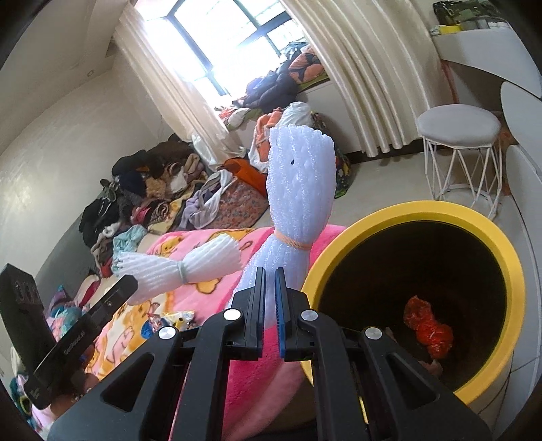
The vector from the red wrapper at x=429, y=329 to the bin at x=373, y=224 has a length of 25.0 cm.
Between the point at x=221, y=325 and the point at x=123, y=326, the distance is 68.3 cm.
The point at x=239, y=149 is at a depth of 181.5 cm.
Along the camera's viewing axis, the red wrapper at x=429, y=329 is 26.3 cm out.
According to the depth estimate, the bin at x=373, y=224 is 26.5 cm from the camera.
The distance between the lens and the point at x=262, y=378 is 20.6 cm.
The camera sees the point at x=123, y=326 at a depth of 48.4 cm.
